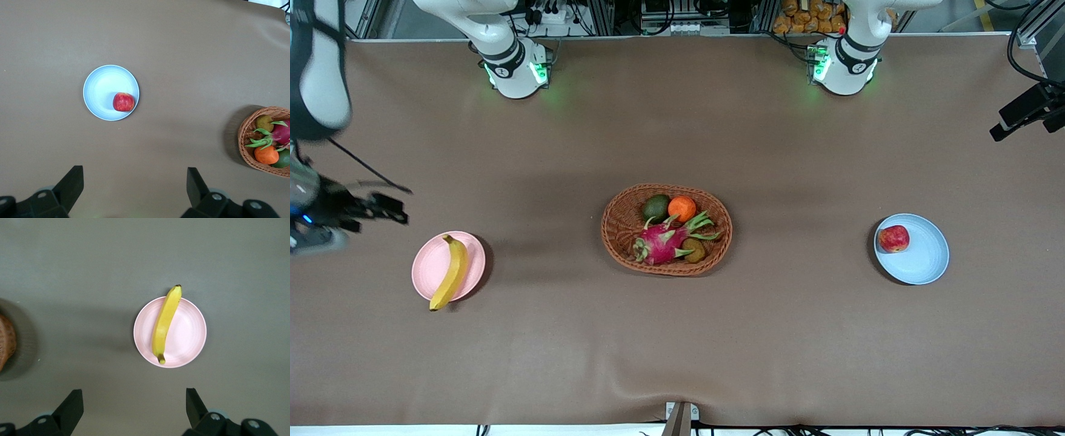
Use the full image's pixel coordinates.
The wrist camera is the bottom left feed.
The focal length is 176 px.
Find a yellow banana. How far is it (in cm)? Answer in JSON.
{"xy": [165, 323], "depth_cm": 44.4}
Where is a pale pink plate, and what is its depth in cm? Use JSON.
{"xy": [190, 332], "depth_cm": 48.6}
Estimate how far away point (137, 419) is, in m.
0.54
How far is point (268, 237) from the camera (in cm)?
45.6
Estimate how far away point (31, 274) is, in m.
0.49
